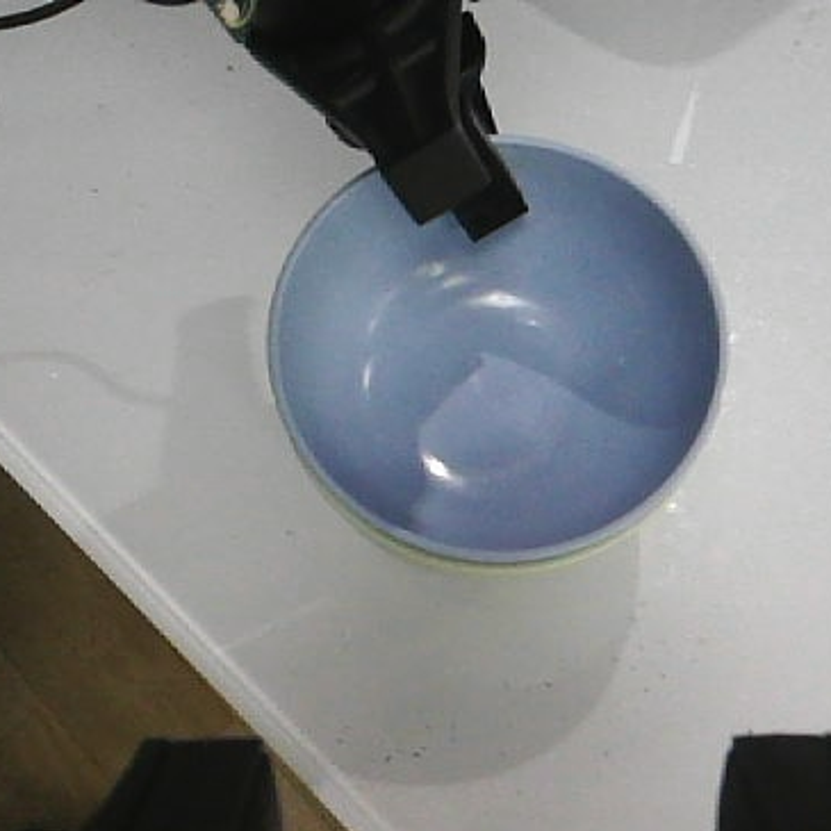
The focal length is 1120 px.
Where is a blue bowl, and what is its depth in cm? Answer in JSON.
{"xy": [497, 397], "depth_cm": 39.1}
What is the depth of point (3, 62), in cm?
47.3
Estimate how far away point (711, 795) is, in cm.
35.5
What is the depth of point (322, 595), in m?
0.381
